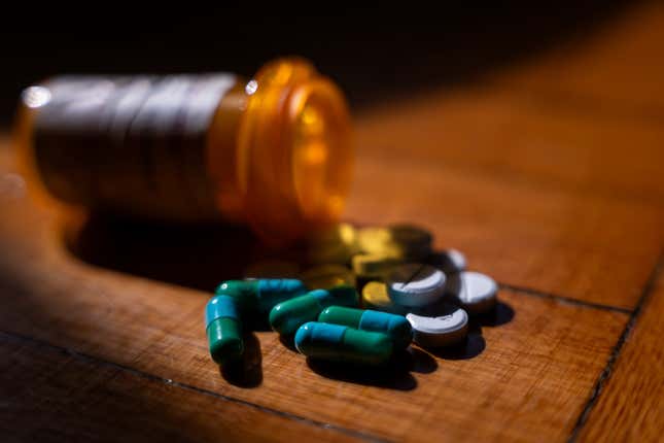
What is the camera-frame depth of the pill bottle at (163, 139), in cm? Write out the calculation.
Edges: (23, 171), (352, 145)
Actual size across the line of sight: about 7.3 cm
Size in pixels = sqrt((352 - 23)^2 + (171 - 145)^2) = 330 px
Focal length: about 1510 px
Depth = focal length * actual size / size in pixels = 1510 * 7.3 / 330 = 33.4 cm
